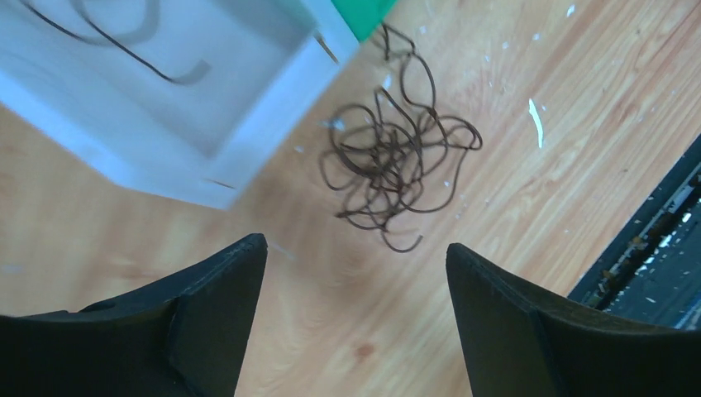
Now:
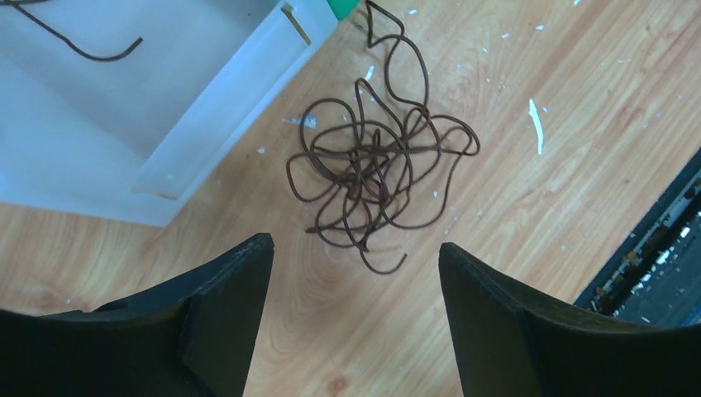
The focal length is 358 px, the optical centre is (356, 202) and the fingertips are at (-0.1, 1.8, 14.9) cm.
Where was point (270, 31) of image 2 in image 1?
[304, 53]
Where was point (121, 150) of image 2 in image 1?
[191, 151]
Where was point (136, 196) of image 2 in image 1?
[204, 183]
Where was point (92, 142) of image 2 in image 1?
[173, 145]
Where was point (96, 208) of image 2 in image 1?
[173, 192]
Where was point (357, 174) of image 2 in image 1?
[378, 167]
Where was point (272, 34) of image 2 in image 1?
[306, 56]
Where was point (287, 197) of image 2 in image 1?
[320, 187]
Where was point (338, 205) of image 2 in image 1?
[362, 193]
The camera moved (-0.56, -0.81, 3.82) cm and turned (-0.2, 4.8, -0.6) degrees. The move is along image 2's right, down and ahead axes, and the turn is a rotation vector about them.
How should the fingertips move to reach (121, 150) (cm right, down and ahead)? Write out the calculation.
In image 1: (191, 151)
Lens distortion: small
Corrected for the turn = (191, 151) rotated by (0.2, -4.8, 0.6) degrees = (154, 145)
Disparity in x = 154 - 121 = 33 px
Pixels from centre = 154 - 356 = -202 px
Depth = (focal length * move right - pixels from centre * move ahead) / disparity = (358 * (-0.56) - (-202) * 3.82) / 33 = (-200.48 - (-771.64)) / 33 = 571.16 / 33 = 17.3 cm
Right of the camera = (x - centre x) * depth / focal length = (121 - 356) * 17.3 / 358 = -11.4 cm
Down from the camera = (y - centre y) * depth / focal length = (150 - 202) * 17.3 / 358 = -2.5 cm
Offset = (right, down, depth) - fingertips = (-11.4, -2.5, 17.3) - (-0.1, 1.8, 14.9) = (-11.3, -4.3, 2.4) cm
If I closed now, would that point be between the fingertips? no
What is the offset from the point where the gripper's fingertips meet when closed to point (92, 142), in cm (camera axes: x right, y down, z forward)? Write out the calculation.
In image 1: (173, 145)
Lens distortion: small
Corrected for the turn = (173, 145) rotated by (0.2, -4.8, 0.6) degrees = (134, 139)
Disparity in x = 134 - 92 = 42 px
Pixels from centre = 134 - 356 = -222 px
Depth = (focal length * move right - pixels from centre * move ahead) / disparity = (358 * (-0.56) - (-222) * 3.82) / 42 = (-200.48 - (-848.04)) / 42 = 647.56 / 42 = 15.4 cm
Right of the camera = (x - centre x) * depth / focal length = (92 - 356) * 15.4 / 358 = -11.4 cm
Down from the camera = (y - centre y) * depth / focal length = (142 - 202) * 15.4 / 358 = -2.6 cm
Offset = (right, down, depth) - fingertips = (-11.4, -2.6, 15.4) - (-0.1, 1.8, 14.9) = (-11.3, -4.4, 0.5) cm
If I closed now, would that point be between the fingertips? no
